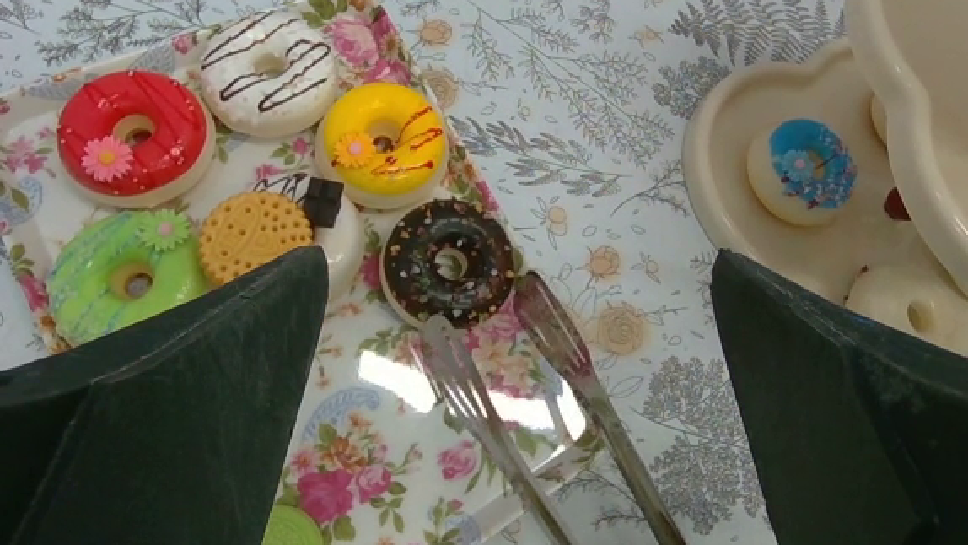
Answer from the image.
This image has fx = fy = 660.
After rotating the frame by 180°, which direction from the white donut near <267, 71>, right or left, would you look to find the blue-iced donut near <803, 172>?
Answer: left
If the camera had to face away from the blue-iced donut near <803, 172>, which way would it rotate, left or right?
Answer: left
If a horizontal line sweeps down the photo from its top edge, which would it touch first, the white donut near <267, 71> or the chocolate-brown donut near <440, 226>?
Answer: the white donut
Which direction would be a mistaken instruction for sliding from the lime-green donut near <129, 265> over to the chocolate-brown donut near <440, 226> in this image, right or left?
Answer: left
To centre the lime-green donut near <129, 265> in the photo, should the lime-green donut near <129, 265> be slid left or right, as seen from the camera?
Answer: right
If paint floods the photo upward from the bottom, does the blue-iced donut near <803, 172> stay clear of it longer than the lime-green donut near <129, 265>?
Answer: yes
